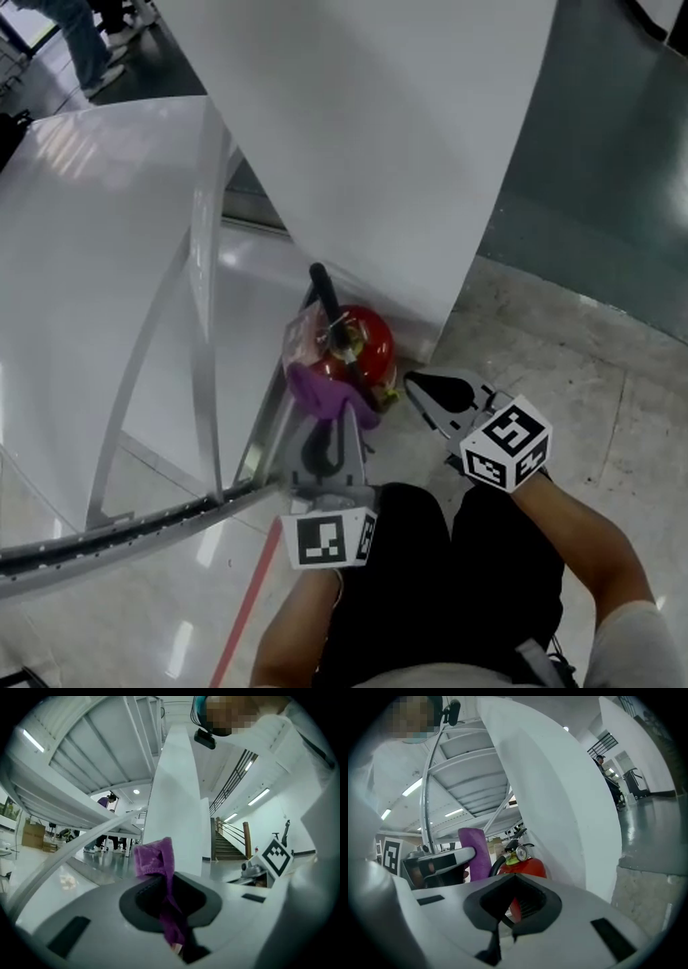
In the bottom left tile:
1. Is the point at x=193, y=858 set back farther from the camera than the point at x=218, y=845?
No.
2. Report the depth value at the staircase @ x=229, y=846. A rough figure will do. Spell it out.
Two hundred sixty-three centimetres.
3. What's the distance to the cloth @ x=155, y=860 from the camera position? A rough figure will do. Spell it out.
Ten centimetres.
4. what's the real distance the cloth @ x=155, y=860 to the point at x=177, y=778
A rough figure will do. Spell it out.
Thirty-seven centimetres.
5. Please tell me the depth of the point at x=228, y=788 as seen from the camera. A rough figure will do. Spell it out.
Two hundred ninety-nine centimetres.
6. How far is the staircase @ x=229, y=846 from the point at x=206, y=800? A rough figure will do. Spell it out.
One hundred ninety-six centimetres.
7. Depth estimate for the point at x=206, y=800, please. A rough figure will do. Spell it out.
Two hundred sixty-nine centimetres.
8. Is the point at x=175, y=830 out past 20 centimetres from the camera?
Yes.
